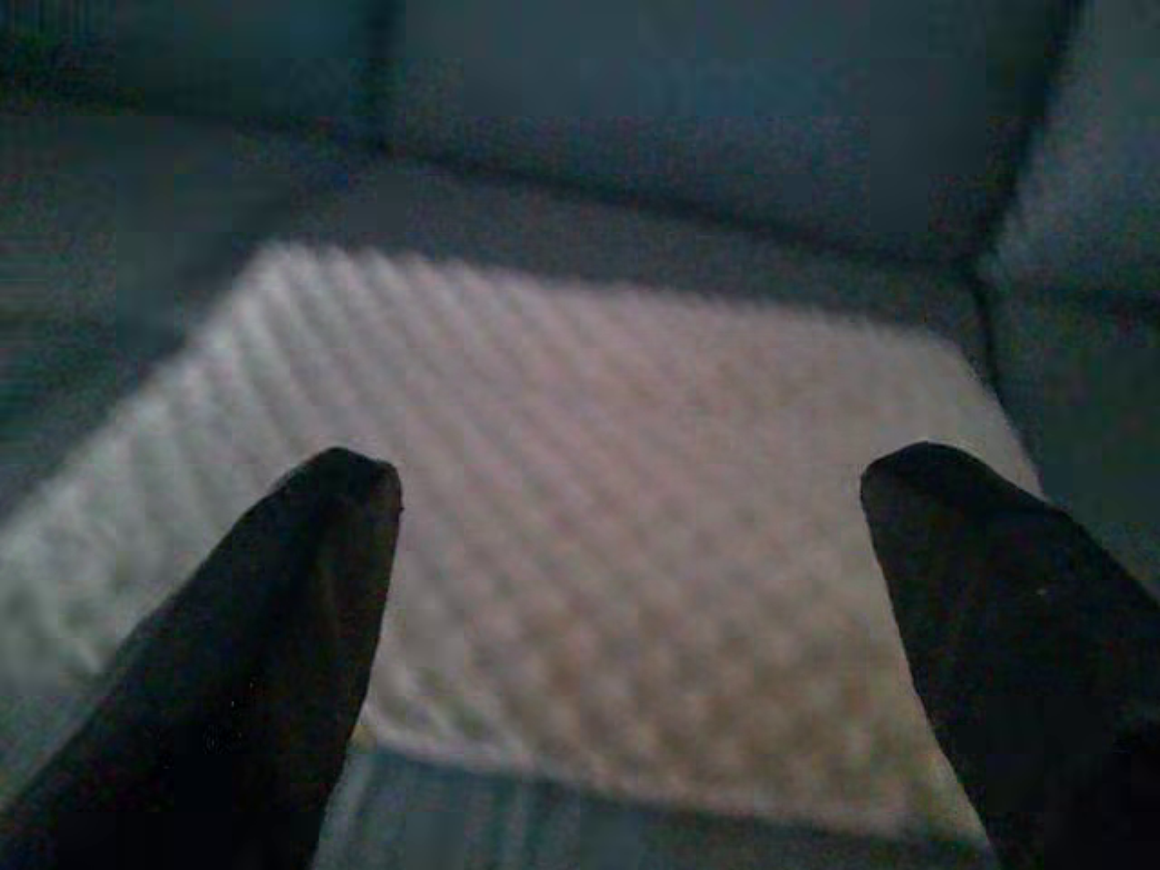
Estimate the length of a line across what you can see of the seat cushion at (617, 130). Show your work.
Real size ~ 48.8 cm
Edges: (388, 130), (1024, 130)
Size in the image = 1024 - 388 = 636 px
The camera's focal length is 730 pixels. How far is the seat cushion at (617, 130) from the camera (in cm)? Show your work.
Distance from the camera = focal length * real size / size in the image = 730 * 48.8 / 636 = 56.0 cm
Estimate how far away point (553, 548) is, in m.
0.315
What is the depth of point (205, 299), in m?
0.444
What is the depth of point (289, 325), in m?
0.424
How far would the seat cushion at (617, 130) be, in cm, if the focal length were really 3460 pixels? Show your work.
Distance from the camera = focal length * real size / size in the image = 3460 * 48.8 / 636 = 265.5 cm
